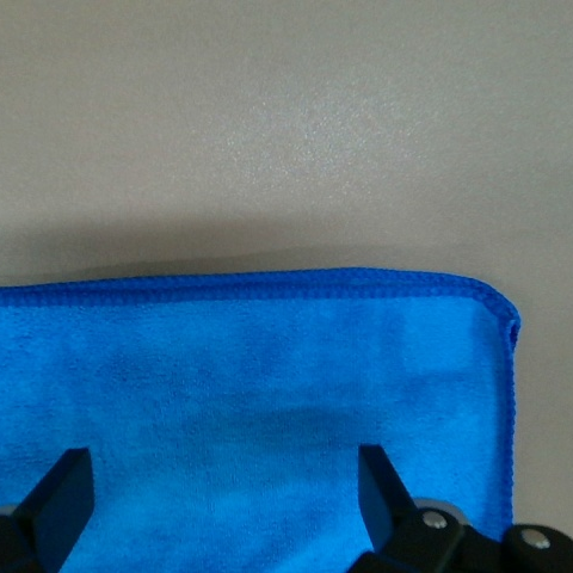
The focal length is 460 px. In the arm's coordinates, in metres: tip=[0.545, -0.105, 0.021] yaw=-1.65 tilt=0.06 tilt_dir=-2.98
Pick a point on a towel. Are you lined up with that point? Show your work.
Towel: pixel (222, 396)
Where the gripper would land: (227, 428)
Offset right in the image ≈ -0.001 m
Offset up in the image ≈ 0.013 m
Image right, in the arm's axes = (cos(yaw), sin(yaw)) = (cos(-1.65), sin(-1.65)) = (-0.079, -0.997)
Image up, in the arm's axes = (-sin(yaw), cos(yaw)) = (0.997, -0.079)
Move = offset right · image right + offset up · image up = -0.001 · (-0.079, -0.997) + 0.013 · (0.997, -0.079) = (0.013, 0.000) m
Goal = tip + move = (0.545, -0.105) + (0.013, 0.000) = (0.558, -0.105) m
Distance to move = √(0.013² + 0.000²) = 0.013 m
Lined up (within 0.02 m)? 0.013 < 0.02, so yes
